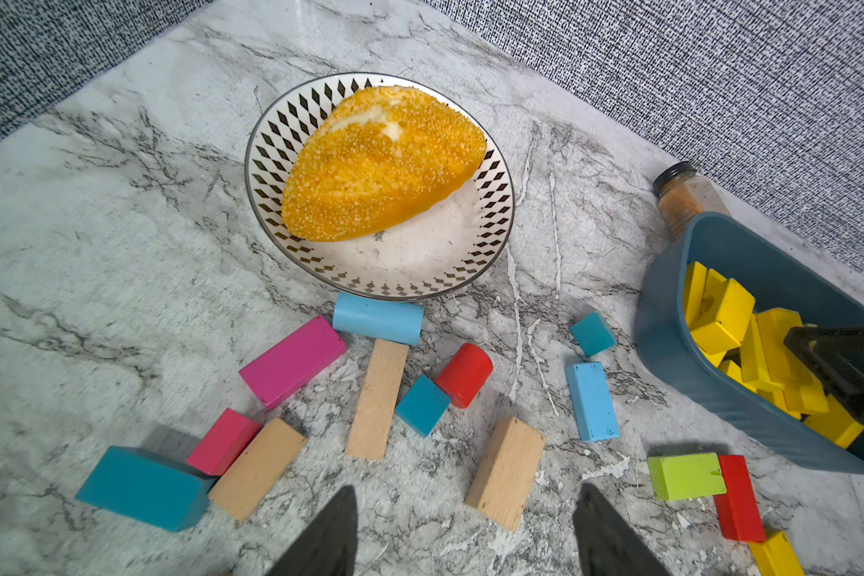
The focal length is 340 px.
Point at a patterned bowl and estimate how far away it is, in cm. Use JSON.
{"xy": [416, 261], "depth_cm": 27.6}
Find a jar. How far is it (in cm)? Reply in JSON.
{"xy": [685, 190], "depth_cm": 36.1}
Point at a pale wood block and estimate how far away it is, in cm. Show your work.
Location: (503, 482)
Endpoints: (482, 461), (533, 482)
Apparent span = √((533 − 482)² + (482 − 461)²) = 55 px
Actual span ≈ 3.5 cm
Distance from the camera = focal length × actual span ÷ apparent span = 340 × 3.5 ÷ 55 = 21.6 cm
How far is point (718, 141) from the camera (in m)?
0.436
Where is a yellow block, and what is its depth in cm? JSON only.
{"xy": [775, 558], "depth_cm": 26.3}
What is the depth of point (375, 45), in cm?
36.1
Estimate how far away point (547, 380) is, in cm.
28.0
